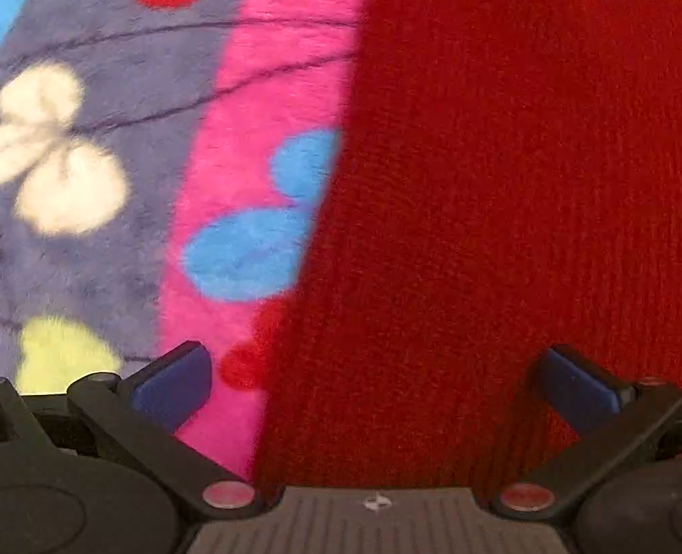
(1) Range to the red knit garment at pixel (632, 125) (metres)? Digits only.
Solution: 0.161
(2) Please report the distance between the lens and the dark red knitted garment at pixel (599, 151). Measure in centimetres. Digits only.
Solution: 15.7
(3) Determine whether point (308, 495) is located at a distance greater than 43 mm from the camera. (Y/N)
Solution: Y
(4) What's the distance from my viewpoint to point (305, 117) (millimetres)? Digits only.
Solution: 161
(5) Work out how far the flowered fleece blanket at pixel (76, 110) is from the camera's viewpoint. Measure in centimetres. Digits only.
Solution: 15.3
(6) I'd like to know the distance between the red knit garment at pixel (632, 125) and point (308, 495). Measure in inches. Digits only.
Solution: 6.8
